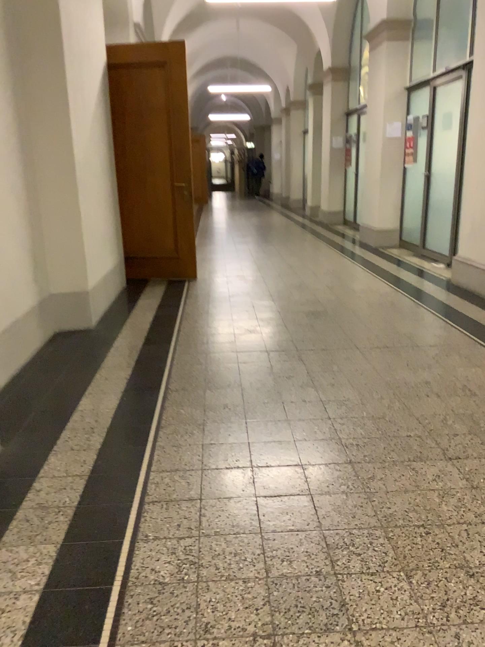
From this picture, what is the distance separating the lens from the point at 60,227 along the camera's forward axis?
12.5 feet

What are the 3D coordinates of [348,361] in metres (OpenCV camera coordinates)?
(0.64, 0.27, 3.19)

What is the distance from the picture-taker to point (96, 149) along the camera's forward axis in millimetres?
4605

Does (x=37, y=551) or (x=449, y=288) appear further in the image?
(x=449, y=288)

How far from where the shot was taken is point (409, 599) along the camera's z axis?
57.6 inches

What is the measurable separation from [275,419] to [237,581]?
1.03 m

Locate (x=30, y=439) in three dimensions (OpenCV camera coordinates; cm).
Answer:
(-92, 54, 234)

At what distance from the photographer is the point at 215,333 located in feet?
12.3

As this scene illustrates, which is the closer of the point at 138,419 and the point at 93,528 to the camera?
the point at 93,528

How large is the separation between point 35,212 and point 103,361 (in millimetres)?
1203

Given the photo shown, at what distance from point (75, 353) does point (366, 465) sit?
6.76 ft

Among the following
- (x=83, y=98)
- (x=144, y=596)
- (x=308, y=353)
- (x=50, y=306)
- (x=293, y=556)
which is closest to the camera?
(x=144, y=596)

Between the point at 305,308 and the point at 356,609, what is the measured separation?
3.00 meters

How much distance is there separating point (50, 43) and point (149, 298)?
212cm

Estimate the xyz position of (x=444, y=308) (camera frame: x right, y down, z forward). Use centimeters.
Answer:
(160, -6, 421)

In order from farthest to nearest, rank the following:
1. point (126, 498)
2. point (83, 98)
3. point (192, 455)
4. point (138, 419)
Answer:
point (83, 98) > point (138, 419) > point (192, 455) > point (126, 498)

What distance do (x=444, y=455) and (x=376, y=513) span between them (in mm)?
519

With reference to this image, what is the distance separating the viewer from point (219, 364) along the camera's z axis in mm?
3209

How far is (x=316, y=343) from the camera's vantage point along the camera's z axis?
3.50m

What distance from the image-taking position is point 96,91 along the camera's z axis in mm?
4535

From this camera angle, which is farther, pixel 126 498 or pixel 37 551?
pixel 126 498

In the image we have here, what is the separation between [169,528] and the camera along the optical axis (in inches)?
69.0

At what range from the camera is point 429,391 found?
2.76 meters
